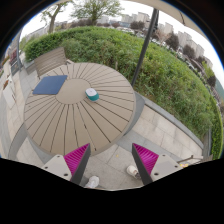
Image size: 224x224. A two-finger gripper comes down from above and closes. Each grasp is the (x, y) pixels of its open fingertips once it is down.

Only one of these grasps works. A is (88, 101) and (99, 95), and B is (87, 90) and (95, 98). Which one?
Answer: A

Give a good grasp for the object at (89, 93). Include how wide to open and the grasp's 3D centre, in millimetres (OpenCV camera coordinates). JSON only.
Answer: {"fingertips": [[87, 100], [99, 95]], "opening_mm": 75, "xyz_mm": [-99, -73, 461]}

